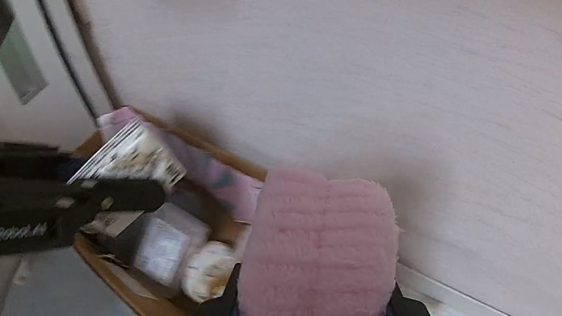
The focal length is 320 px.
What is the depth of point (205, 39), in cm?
21.6
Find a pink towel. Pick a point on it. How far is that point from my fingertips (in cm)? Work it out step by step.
Where the fingertips would meet: at (310, 274), depth: about 12.9 cm
Pink towel: at (316, 281), depth: about 9.4 cm
Ahead = object depth - fingertip depth = 9.4 - 12.9 = -3.5 cm
Right of the fingertips: about 0.1 cm
Down from the fingertips: about -0.8 cm
Straight-line distance = sqrt(ahead^2 + right^2 + down^2) = sqrt((-3.5)^2 + 0.1^2 + (-0.8)^2) = 3.6 cm
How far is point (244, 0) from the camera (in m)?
0.173
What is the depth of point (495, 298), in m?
0.244
